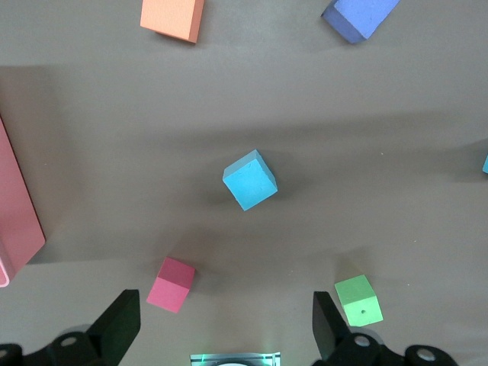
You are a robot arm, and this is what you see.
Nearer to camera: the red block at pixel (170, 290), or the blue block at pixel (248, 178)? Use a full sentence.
Between the blue block at pixel (248, 178) and the red block at pixel (170, 290), the nearer to the camera turns out to be the blue block.

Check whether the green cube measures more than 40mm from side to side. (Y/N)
Y

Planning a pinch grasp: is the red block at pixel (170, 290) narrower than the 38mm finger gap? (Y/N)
N

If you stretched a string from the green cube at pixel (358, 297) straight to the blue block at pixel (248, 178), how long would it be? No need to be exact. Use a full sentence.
The straight-line distance between the green cube at pixel (358, 297) and the blue block at pixel (248, 178) is 297mm.

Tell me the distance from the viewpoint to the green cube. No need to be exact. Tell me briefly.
The green cube sits 515mm from the camera.

